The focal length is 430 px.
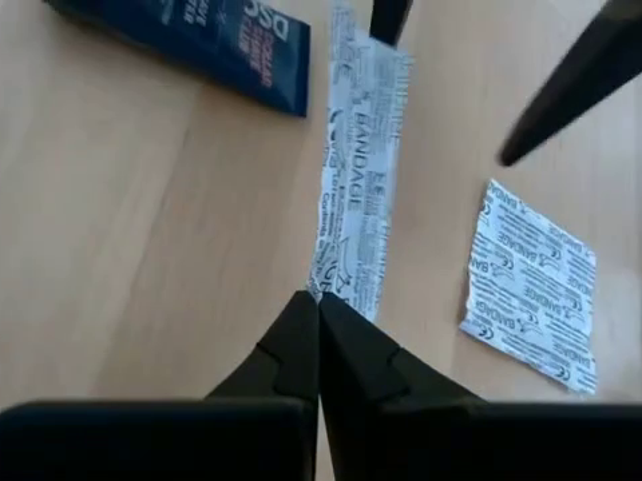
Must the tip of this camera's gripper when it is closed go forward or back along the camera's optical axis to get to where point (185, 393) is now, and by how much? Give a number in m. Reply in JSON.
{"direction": "forward", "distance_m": 0.030}

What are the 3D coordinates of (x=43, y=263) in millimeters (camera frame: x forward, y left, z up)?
(126, 86, -7)

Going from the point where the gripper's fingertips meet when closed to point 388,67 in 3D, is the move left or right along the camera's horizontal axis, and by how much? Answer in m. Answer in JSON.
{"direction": "right", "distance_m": 0.020}

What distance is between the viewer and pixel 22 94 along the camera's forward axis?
0.133 m

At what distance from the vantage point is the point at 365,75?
0.125m

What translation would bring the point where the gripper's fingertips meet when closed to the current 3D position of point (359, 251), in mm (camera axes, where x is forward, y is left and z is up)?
(21, -12, 15)

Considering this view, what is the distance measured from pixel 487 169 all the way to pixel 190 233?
6.41 inches

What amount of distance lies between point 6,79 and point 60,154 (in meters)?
0.030

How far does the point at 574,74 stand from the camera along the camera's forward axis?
13.8 centimetres

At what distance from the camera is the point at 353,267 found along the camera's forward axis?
5.11 inches

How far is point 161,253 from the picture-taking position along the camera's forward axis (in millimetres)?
145

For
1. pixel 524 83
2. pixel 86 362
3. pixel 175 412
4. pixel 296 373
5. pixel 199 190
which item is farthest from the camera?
pixel 524 83

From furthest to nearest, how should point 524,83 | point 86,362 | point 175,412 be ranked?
point 524,83 → point 86,362 → point 175,412

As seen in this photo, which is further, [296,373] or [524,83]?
[524,83]

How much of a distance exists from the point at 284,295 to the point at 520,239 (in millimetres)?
141

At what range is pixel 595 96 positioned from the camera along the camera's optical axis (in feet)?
0.449

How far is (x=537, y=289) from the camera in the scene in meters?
0.236

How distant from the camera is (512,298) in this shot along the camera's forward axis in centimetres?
22.6

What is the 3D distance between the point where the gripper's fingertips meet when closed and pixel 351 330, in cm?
2.7

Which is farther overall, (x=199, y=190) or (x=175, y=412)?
(x=199, y=190)

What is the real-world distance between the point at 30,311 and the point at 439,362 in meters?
0.160

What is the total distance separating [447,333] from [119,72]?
0.172 meters

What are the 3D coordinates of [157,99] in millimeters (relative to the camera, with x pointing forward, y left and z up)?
(155, 61, 52)

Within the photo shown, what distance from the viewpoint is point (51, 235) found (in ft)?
0.423

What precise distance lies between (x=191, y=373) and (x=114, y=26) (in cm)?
12.0

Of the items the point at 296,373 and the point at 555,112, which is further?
the point at 555,112

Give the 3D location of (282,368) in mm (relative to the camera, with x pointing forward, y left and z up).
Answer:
(67, 6, -20)
